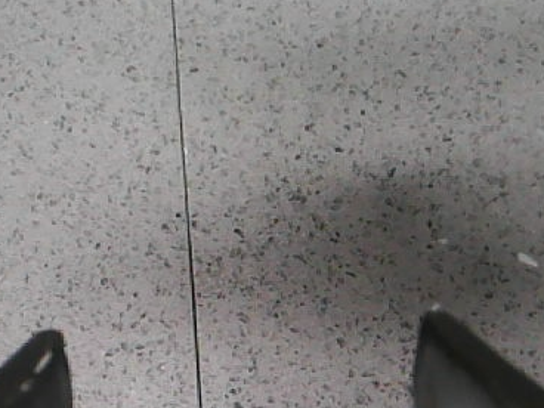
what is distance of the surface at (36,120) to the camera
28.1 centimetres.
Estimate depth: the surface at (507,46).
28.7 centimetres.
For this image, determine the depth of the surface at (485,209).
27.8 centimetres.
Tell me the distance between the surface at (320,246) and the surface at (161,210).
6.2 centimetres.
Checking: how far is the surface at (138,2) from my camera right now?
28.9 centimetres.
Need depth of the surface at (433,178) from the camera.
27.9 centimetres.
